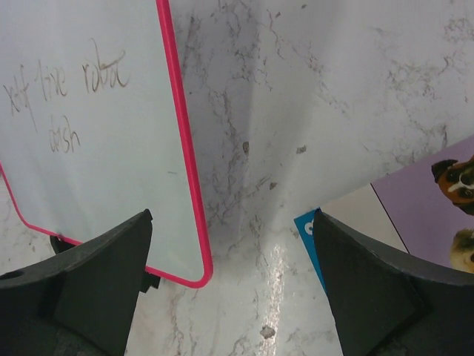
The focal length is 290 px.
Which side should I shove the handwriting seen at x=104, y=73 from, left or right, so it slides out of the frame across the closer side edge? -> right
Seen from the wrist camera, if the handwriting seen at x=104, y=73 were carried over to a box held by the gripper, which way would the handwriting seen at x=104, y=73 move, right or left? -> right
